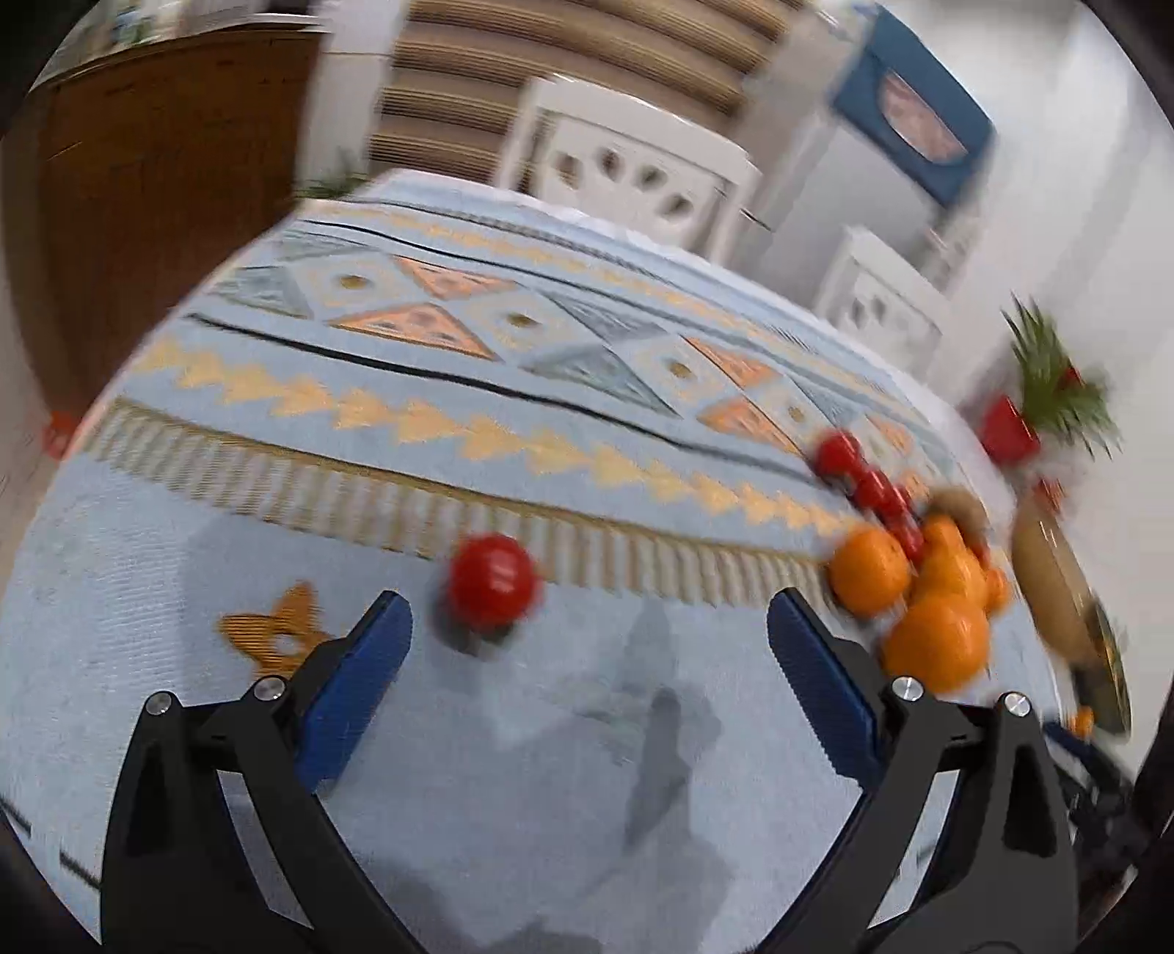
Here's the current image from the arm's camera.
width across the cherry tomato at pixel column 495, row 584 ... 0.024 m
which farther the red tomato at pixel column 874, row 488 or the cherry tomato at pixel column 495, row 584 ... the red tomato
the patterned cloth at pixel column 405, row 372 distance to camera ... 0.182 m
